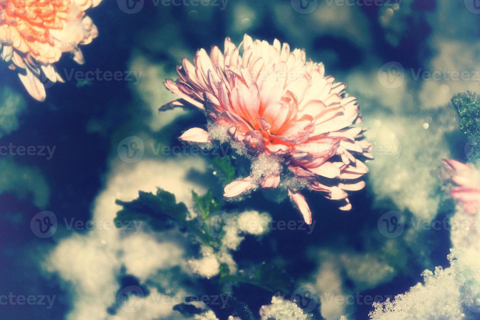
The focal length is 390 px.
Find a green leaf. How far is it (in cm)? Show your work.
Pixel: (159, 212)
Endpoints: (116, 201), (209, 237)
Span in the image = √((209 − 116)² + (237 − 201)²) = 100 px
True span ≈ 2.8 cm
Depth = focal length × true span / span in the image = 390 × 2.8 / 100 = 10.9 cm
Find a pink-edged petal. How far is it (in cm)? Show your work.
Pixel: (301, 206)
Endpoints: (289, 189), (311, 223)
Span in the image = √((311 − 289)² + (223 − 189)²) = 40 px
True span ≈ 1.1 cm
Depth = focal length × true span / span in the image = 390 × 1.1 / 40 = 10.7 cm
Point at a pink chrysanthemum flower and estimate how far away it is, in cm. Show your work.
Pixel: (278, 118)
Endpoints: (184, 59), (364, 183)
Span in the image = √((364 − 184)² + (183 − 59)²) = 219 px
True span ≈ 5.8 cm
Depth = focal length × true span / span in the image = 390 × 5.8 / 219 = 10.3 cm
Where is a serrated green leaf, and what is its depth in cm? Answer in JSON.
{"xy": [206, 204], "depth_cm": 11.0}
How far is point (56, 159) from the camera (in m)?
0.11
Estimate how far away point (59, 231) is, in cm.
11.4
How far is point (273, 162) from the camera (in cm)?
10.2
